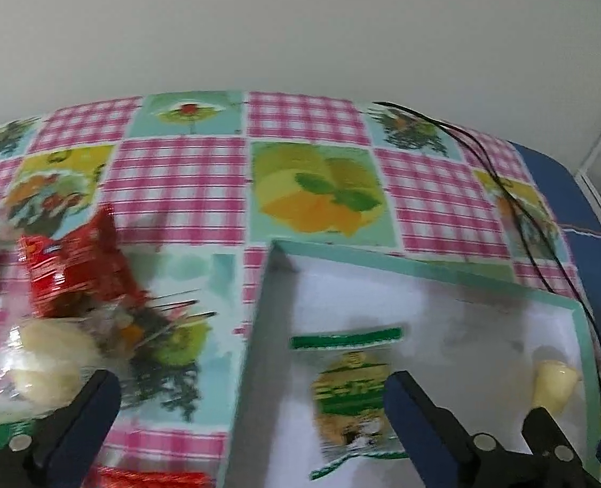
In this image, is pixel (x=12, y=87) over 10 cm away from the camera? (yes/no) Yes.
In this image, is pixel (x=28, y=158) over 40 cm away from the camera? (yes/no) No.
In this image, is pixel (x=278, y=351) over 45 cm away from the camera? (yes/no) No.
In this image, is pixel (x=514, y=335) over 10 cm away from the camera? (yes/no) Yes.
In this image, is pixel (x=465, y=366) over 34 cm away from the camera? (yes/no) No.
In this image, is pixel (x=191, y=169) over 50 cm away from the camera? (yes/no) No.
